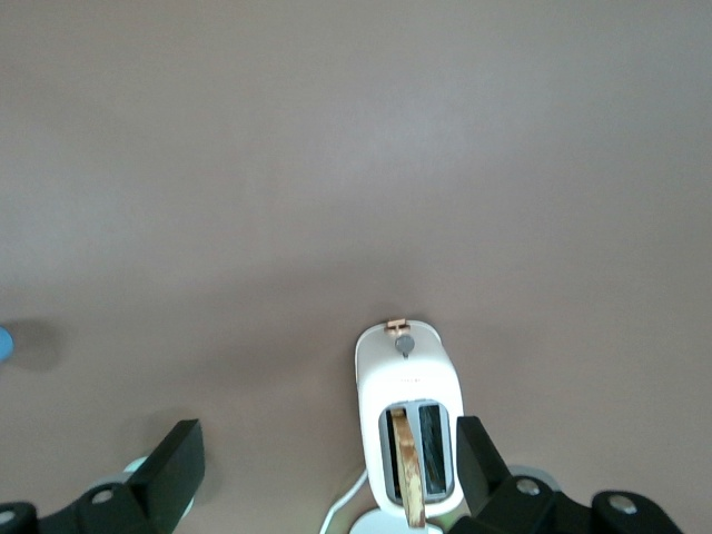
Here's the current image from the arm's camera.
Is the point at [78, 27] nearer the camera than the point at [88, 413], or is it the reverse? Answer: The point at [78, 27].
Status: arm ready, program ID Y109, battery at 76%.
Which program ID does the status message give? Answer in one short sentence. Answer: The program ID is Y109.
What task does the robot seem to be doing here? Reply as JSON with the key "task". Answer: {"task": "putting bread into a toaster or taking it out"}
Estimate the distance from the camera to the point at [275, 137]. Answer: Estimated at 63.0 centimetres.
What depth would a depth sensor at the camera report for the point at [581, 57]? Answer: Looks like 60.1 centimetres.
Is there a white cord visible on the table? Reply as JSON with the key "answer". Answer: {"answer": "yes"}
How far does the toaster near [384, 384] lie from the point of view of this shot? Answer: Around 52.9 centimetres.
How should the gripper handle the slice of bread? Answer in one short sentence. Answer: Grip it lightly by its flat sides and move it straight along the slot so it doesn't crumble or jam.
